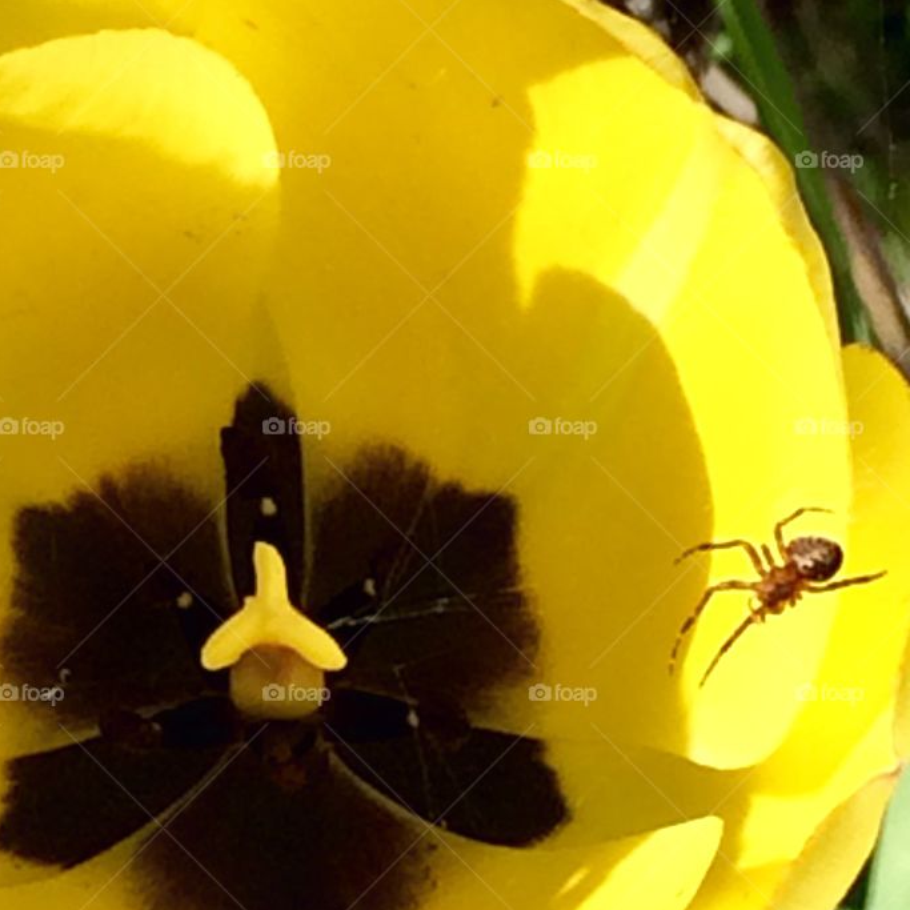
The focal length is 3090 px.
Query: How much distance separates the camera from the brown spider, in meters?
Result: 0.186 metres
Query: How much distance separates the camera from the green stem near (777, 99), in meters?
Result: 0.243 metres
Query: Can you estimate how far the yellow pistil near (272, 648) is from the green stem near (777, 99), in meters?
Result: 0.068 metres
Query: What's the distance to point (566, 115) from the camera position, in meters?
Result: 0.187 metres
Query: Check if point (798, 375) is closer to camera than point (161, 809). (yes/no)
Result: yes
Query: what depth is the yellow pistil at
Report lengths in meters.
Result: 0.208 metres
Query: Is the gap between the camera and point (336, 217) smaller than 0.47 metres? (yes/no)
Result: yes
